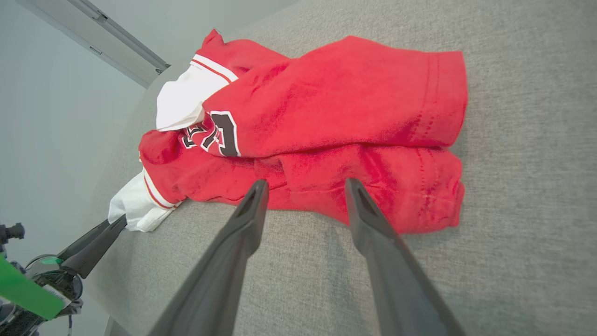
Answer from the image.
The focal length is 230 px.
Could you estimate how far the surface at [175, 211] is from the camera?
Approx. 26.0 cm
Work out how far the surface at [366, 223] is from the camera's viewpoint.
Approx. 8.0 cm
Can you measure the surface at [549, 38] to the surface at [552, 56]?
Approx. 1.5 cm
How far back from the lens is the surface at [96, 201]?
Approx. 41.2 cm
How far back from the lens is the surface at [425, 111]?
Approx. 10.2 cm
What's the distance from my viewpoint to the surface at [552, 56]?
Approx. 12.7 cm
Depth of the surface at [549, 38] minus depth of the surface at [386, 186]?
Approx. 2.2 cm
